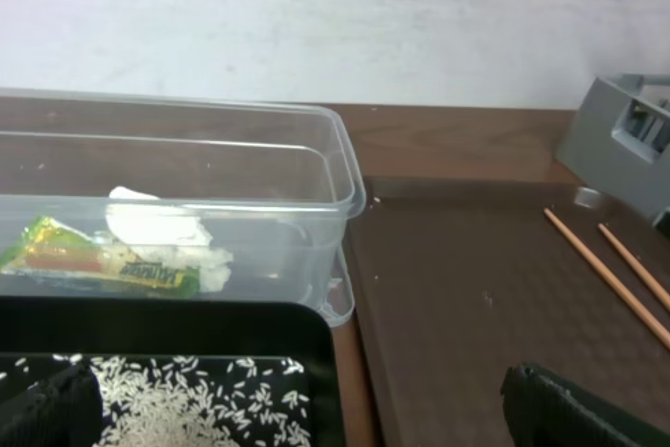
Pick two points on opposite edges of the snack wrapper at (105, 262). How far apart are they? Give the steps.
True span ~ 10.1 cm
Edges: (18, 244), (199, 282)
Span in pixels = sqrt((199 - 18)**2 + (282 - 244)**2) = 185 px
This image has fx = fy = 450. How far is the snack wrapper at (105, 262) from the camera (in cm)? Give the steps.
Distance from the camera = focal length * true span / span in pixels = 450 * 10.1 / 185 = 24.6 cm
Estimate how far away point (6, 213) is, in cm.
22.4
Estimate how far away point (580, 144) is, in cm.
50.5
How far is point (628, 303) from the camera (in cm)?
33.9
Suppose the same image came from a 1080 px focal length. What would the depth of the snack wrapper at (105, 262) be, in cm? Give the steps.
Distance from the camera = focal length * true span / span in pixels = 1080 * 10.1 / 185 = 59.0 cm
